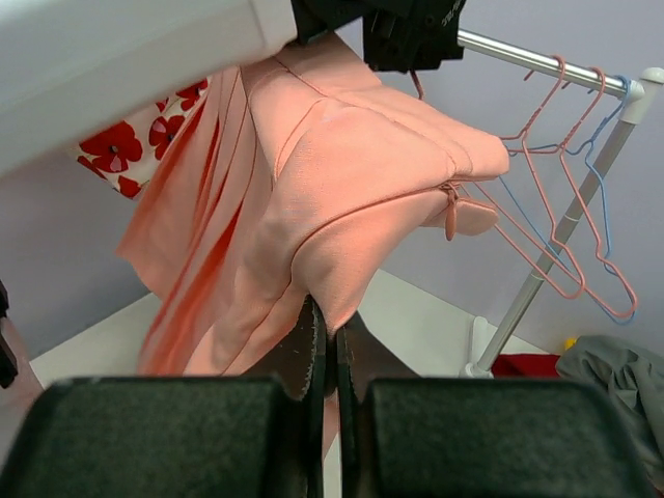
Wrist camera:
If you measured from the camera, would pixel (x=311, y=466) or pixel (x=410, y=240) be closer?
Pixel (x=311, y=466).

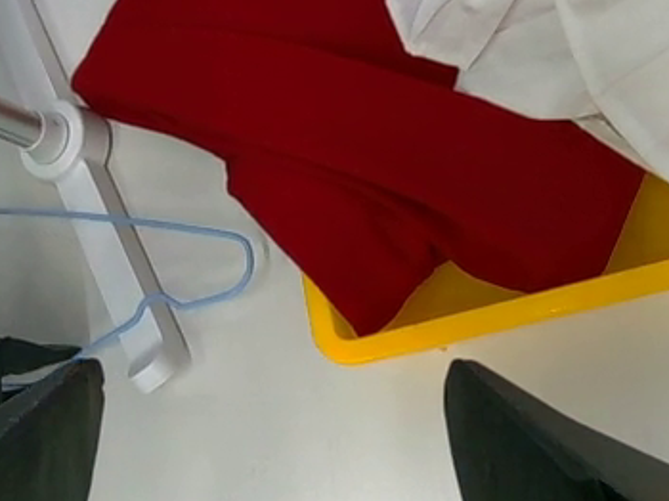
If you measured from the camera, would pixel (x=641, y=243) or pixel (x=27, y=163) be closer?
Pixel (x=641, y=243).

